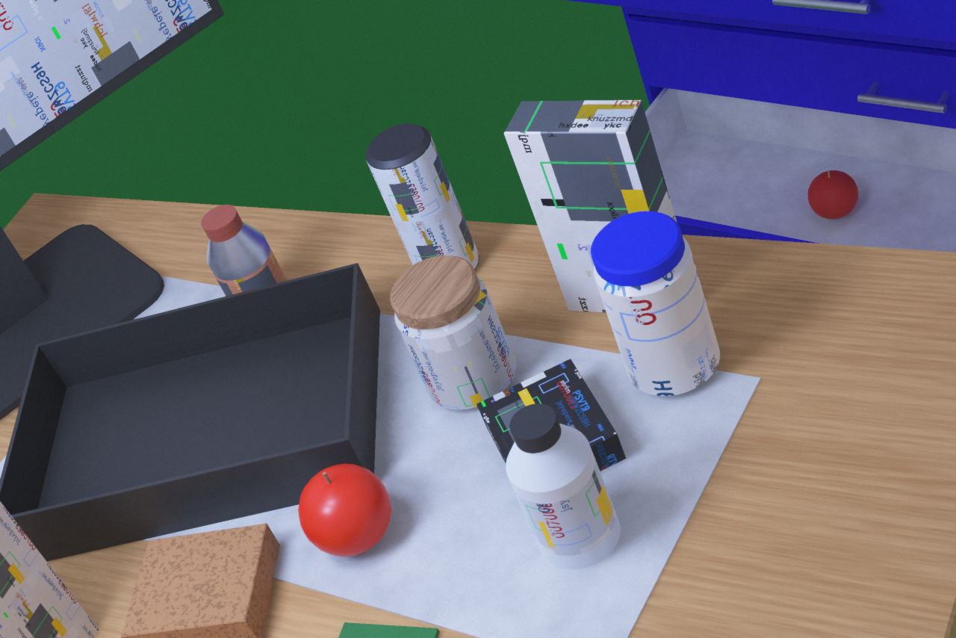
(1) Find the depth of the bottle at (560, 489). I need it in centimetres.
Solution: around 101.2 cm
(2) The box at (205, 585) vs the bin at (194, 414), which is nearer the lens?
Solution: the box
(3) The box at (205, 585) to the jar at (655, 303), how far? I need it in centimetres.
Solution: around 36.4 cm
(4) Could you estimate how far the surface at (170, 383) is from the camera? I need it in centimetres.
Solution: around 132.5 cm
(5) Distance from camera to the surface at (372, 208) minus distance to the jar at (655, 303): what is it? I need it in centimetres.
Solution: around 168.6 cm
